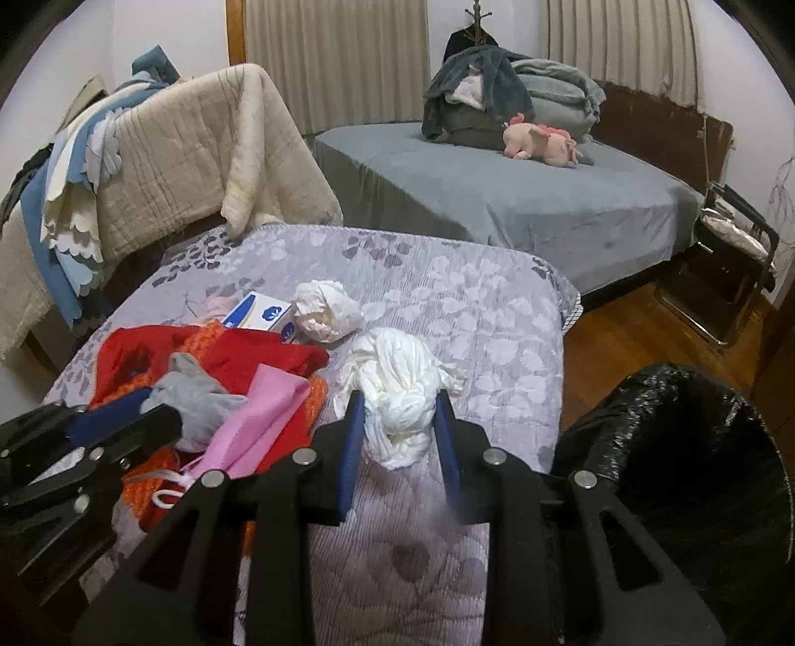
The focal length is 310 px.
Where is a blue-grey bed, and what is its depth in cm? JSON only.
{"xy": [497, 199], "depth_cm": 58.4}
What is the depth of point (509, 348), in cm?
23.4
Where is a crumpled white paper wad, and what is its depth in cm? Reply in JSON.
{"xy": [398, 378], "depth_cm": 11.8}
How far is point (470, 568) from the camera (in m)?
0.12
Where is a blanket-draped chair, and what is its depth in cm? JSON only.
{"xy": [199, 149], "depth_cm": 37.8}
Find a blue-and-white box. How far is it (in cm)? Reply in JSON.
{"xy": [259, 311], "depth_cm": 24.2}
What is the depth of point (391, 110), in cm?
208.8
